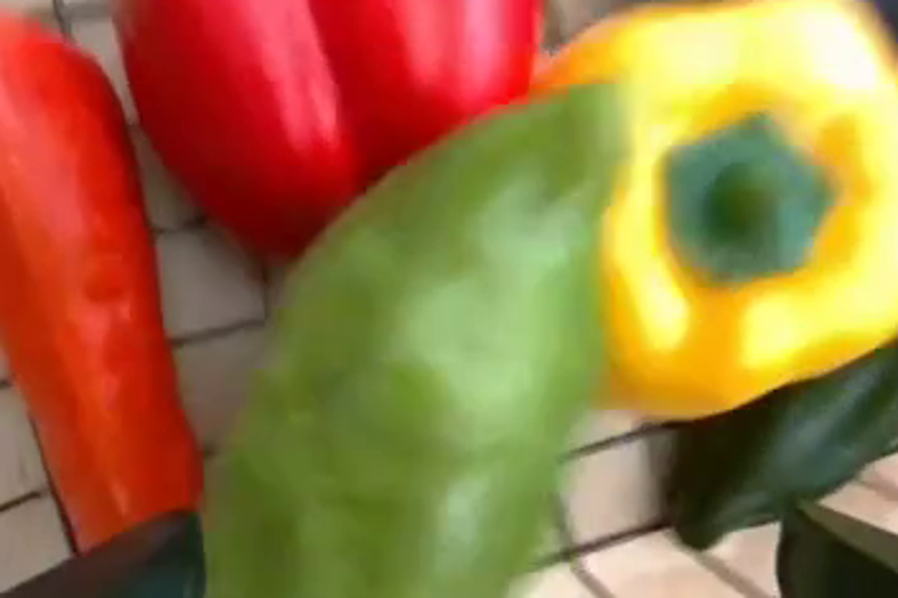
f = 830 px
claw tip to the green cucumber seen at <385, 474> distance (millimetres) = 19
